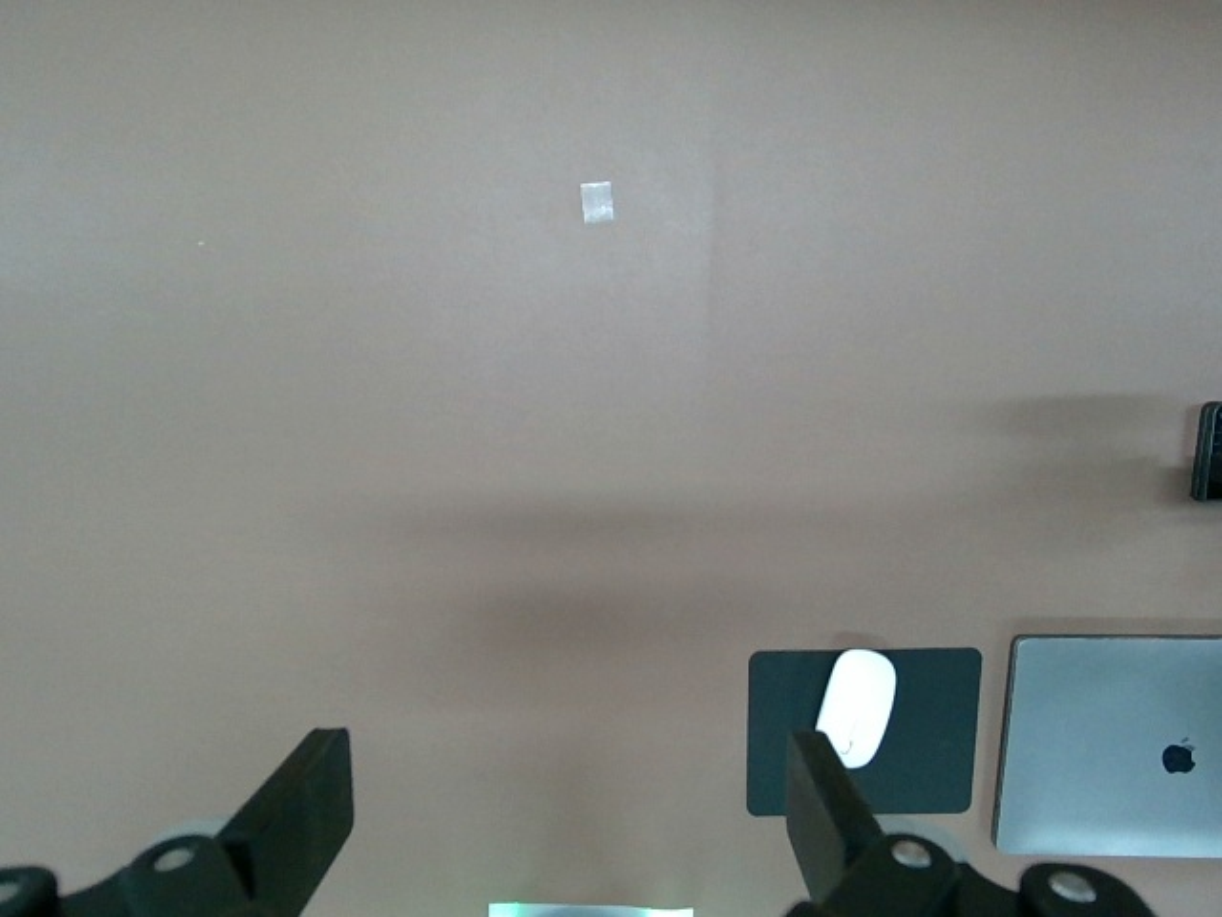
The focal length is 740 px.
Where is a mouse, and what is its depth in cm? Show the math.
Pixel: (860, 698)
Edges: (823, 697), (888, 719)
Span in the image = sqrt((888 - 823)^2 + (719 - 697)^2) = 69 px
Physical span ≈ 6.0 cm
Distance from the camera = focal length * physical span / span in the image = 740 * 6.0 / 69 = 64.3 cm
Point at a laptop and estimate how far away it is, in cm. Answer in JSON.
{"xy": [1114, 717], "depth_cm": 66.3}
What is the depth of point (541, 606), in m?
0.653
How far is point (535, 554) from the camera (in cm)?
64.4
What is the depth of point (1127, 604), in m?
0.648
